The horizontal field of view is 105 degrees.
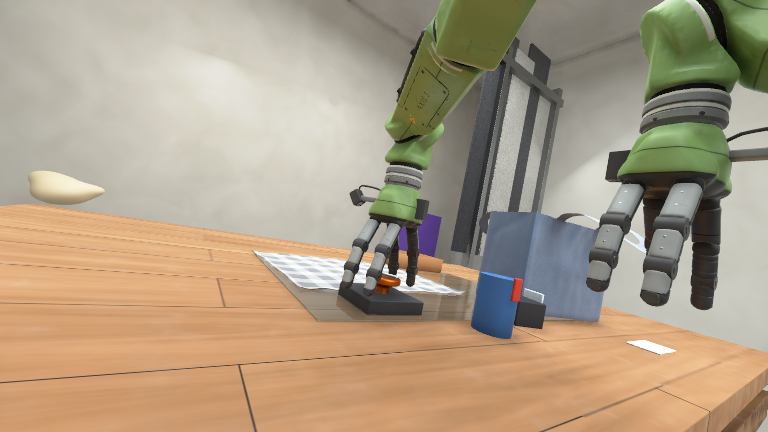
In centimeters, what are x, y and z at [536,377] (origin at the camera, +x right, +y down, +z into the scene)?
(16.1, 17.1, 31.2)

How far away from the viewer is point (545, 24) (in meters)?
2.661

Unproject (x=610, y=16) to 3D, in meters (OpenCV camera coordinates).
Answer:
(1.871, -1.648, 2.443)

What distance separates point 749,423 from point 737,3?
29.07 inches

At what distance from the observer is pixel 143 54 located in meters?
2.083

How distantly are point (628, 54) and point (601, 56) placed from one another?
8.87 inches

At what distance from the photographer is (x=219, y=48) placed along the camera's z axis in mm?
2324

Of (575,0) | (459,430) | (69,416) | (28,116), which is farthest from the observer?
(575,0)

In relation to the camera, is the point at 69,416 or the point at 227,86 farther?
the point at 227,86

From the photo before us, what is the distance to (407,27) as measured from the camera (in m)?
3.061

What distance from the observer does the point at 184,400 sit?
0.569ft

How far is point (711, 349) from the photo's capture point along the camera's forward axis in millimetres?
678

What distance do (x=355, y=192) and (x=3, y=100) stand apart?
262.6cm

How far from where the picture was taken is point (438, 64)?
0.286 metres

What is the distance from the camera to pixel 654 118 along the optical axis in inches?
10.95

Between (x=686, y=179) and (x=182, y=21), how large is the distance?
2.964 meters

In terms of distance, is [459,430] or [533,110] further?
[533,110]

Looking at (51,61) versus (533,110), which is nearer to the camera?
(51,61)

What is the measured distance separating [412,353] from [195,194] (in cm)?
252.0

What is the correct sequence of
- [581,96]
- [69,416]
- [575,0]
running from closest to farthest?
[69,416]
[575,0]
[581,96]

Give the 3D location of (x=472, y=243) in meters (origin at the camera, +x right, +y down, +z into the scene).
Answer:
(0.687, 0.214, 2.297)

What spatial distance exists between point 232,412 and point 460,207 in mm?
2210

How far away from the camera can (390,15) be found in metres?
2.939
